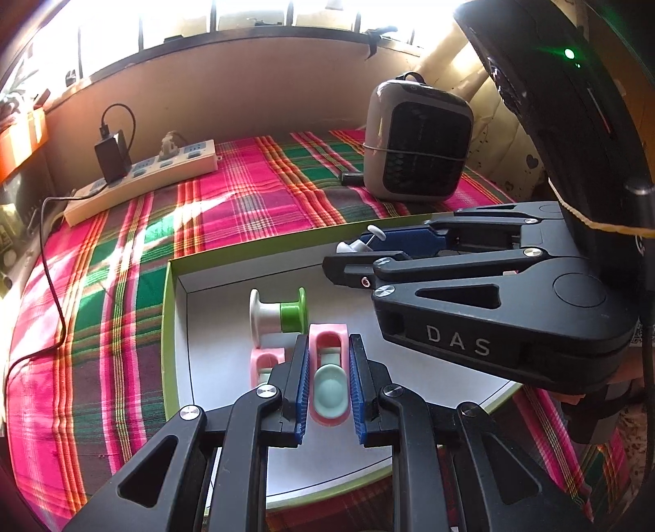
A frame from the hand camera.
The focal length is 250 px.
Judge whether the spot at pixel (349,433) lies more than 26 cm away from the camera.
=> no
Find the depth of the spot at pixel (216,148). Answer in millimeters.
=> roughly 349 mm
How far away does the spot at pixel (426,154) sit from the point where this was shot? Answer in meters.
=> roughly 0.213 m
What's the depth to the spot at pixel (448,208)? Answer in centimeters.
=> roughly 27.1 cm
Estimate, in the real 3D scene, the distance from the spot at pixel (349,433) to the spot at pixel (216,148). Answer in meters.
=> roughly 0.425 m
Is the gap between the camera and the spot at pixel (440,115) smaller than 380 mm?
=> yes
